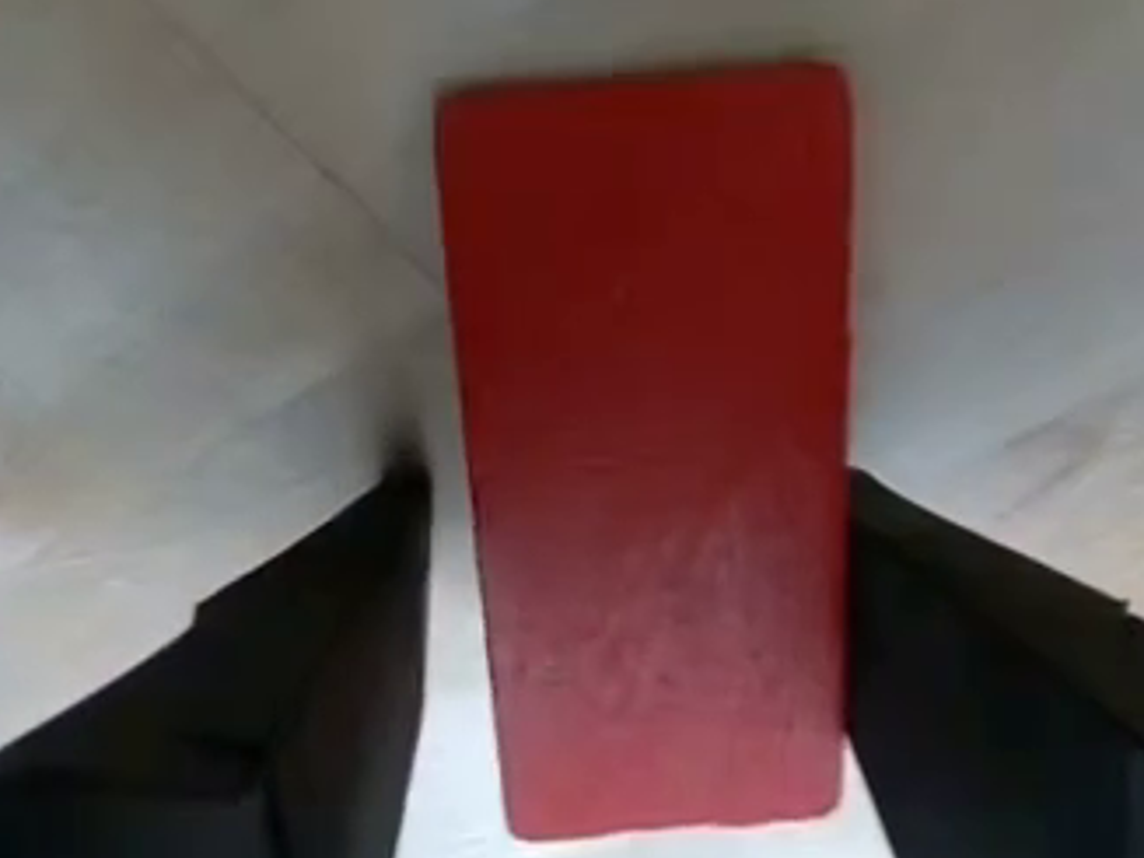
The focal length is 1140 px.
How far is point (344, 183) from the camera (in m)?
0.077
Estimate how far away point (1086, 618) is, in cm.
7.7
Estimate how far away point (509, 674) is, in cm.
9.1
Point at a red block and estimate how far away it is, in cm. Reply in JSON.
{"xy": [645, 194], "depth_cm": 7.5}
